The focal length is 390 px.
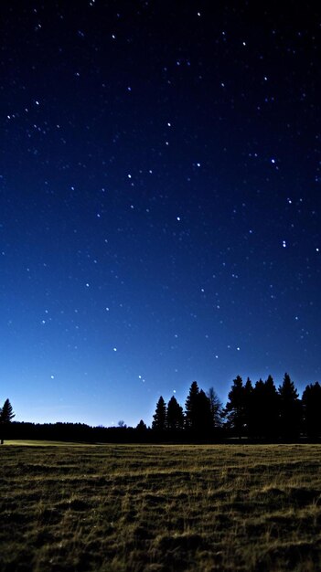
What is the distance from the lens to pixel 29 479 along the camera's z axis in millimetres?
15492

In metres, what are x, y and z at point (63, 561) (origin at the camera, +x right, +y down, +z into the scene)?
(-1.87, 5.32, 7.59)

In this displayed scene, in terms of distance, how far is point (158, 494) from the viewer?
1303cm

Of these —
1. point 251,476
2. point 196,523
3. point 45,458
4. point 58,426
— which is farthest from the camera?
point 58,426

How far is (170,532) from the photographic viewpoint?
9352mm

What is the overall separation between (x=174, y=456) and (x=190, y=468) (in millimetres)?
7003

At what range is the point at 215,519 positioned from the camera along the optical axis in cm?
1037

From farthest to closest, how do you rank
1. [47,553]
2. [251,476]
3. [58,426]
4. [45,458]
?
1. [58,426]
2. [45,458]
3. [251,476]
4. [47,553]

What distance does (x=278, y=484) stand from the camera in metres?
14.4

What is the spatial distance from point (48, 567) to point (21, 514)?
12.2ft

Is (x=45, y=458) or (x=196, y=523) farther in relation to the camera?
(x=45, y=458)

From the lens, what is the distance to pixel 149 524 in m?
9.95

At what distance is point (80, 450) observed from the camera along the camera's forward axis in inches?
1143

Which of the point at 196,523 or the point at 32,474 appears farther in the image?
the point at 32,474

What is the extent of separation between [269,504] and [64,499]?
627 centimetres

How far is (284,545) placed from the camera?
842 cm

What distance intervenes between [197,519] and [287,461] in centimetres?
1207

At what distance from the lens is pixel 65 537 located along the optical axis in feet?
29.4

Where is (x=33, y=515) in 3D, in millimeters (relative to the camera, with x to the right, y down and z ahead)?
(-3368, 6094, 10414)

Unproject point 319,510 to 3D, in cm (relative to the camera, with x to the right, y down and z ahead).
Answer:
(445, 627, 1098)

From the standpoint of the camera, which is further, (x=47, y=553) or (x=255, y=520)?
(x=255, y=520)

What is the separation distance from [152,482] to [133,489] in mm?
1535

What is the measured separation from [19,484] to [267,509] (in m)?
8.82
